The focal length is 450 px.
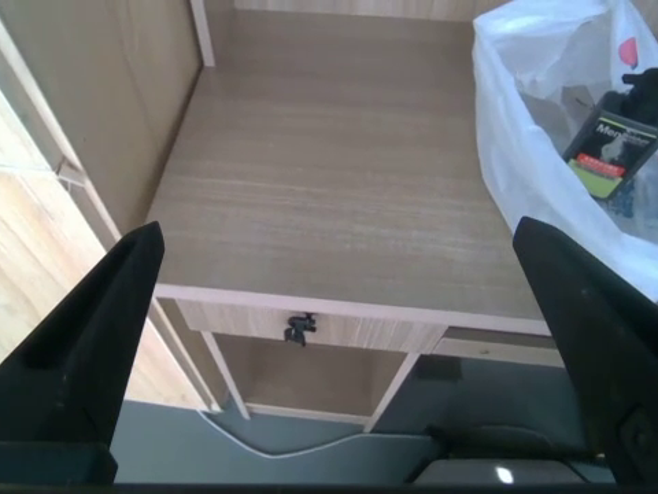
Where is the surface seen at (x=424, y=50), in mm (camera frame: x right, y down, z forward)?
(127, -266, 628)

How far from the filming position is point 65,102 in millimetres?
311

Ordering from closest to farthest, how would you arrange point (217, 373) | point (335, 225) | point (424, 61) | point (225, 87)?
point (335, 225), point (225, 87), point (424, 61), point (217, 373)

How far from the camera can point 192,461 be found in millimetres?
938

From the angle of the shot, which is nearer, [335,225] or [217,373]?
[335,225]

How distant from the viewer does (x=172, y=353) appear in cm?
64.3

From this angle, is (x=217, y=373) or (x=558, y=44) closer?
(x=558, y=44)

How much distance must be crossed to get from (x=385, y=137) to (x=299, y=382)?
0.582m

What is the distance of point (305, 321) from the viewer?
17.30 inches

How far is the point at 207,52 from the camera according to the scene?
1.829 ft

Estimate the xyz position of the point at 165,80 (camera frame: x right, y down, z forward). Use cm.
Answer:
(-17.6, -17.9, 47.6)

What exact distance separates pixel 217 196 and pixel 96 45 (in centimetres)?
17.0

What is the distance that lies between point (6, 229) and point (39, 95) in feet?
0.573

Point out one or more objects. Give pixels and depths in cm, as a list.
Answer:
- bag (528, 165): 40.1 cm

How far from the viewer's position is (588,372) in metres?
0.101

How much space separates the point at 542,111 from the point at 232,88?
1.216 feet

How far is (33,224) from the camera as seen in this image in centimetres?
38.4

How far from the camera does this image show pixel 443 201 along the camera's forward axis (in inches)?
18.74
